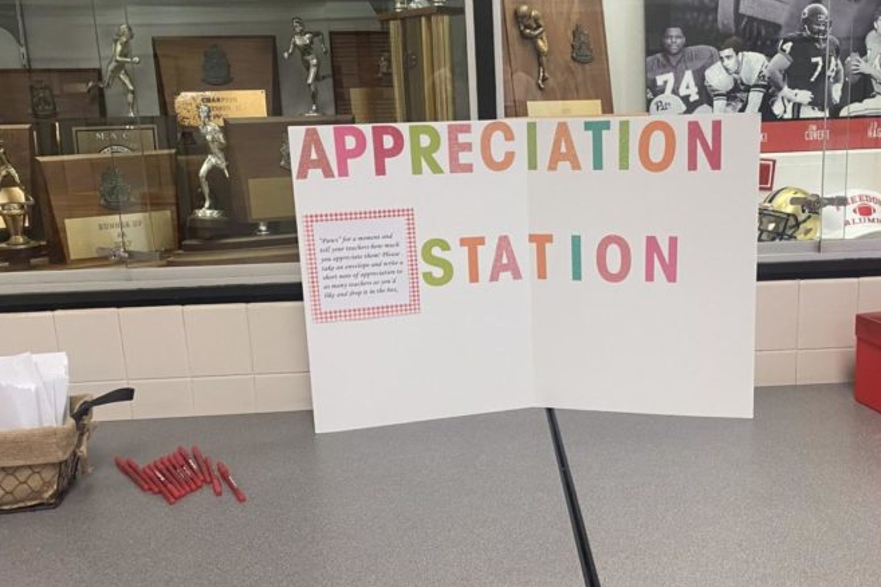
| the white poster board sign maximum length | 2 ft |
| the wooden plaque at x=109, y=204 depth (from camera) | 7 ft |
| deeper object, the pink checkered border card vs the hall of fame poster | the hall of fame poster |
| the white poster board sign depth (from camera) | 7 ft |
